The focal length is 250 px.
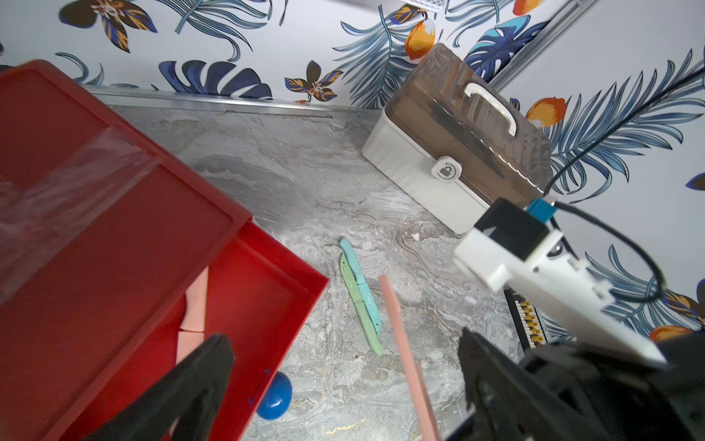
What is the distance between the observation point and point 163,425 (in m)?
0.064

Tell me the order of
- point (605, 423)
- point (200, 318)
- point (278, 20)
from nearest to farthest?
1. point (605, 423)
2. point (200, 318)
3. point (278, 20)

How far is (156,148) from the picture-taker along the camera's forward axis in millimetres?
202

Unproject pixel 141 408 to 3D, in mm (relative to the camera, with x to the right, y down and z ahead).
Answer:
(-51, 46, 61)

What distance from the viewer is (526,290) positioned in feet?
0.496

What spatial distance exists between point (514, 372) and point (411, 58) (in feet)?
2.098

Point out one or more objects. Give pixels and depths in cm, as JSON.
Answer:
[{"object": "red drawer chest", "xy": [96, 172], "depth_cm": 18.2}, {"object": "green knife", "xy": [358, 309], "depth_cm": 44.0}, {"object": "teal knife", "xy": [361, 283], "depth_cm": 46.0}]

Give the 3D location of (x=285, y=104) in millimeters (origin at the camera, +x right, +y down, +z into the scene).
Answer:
(-145, -229, 576)

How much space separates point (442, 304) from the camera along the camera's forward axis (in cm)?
51.6

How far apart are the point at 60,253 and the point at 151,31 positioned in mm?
393

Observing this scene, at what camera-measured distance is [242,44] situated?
447 mm

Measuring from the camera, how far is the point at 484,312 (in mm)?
551

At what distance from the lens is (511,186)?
448 mm

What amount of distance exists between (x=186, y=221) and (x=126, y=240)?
38 millimetres

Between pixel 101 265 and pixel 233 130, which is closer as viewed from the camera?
pixel 101 265

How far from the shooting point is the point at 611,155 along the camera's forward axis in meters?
0.526

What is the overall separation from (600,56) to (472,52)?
0.255 m
